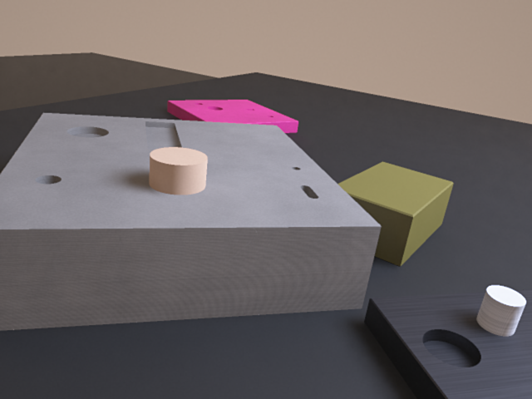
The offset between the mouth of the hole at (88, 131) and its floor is 0.4cm.
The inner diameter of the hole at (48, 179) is 1.0cm.
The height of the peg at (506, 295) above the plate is 1.4cm.
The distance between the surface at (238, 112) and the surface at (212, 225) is 34.2cm.
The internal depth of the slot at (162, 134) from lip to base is 0.4cm.
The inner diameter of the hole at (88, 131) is 2.3cm.
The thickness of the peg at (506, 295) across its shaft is 1.5cm.
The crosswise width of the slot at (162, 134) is 1.9cm.
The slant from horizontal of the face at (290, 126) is 90°.
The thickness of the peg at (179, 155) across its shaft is 2.5cm.
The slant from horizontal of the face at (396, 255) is 90°.
